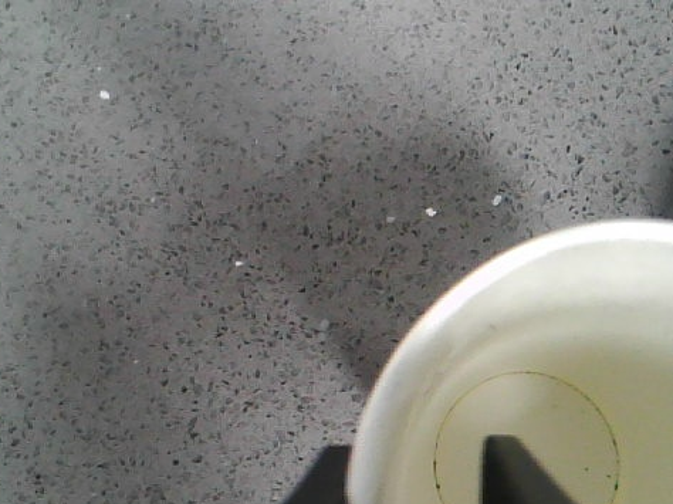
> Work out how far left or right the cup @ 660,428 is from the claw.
Laterally, the cup @ 660,428 lies away from the gripper tips by 5.7 centimeters to the right.
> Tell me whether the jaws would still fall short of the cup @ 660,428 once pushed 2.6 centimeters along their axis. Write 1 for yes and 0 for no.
1
